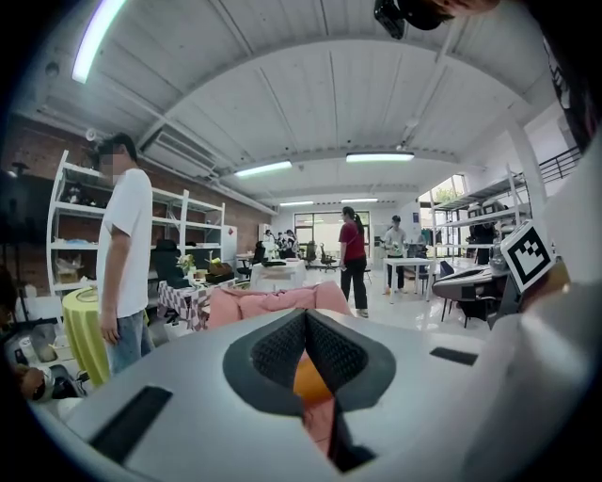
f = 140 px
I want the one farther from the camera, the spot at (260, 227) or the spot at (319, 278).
The spot at (260, 227) is the farther one.
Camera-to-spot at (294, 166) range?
Approximately 3.18 m.
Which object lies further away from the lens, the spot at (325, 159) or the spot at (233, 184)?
I think the spot at (233, 184).
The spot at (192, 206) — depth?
2.47 m, roughly.
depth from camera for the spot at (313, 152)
Somewhere near 2.55 m.
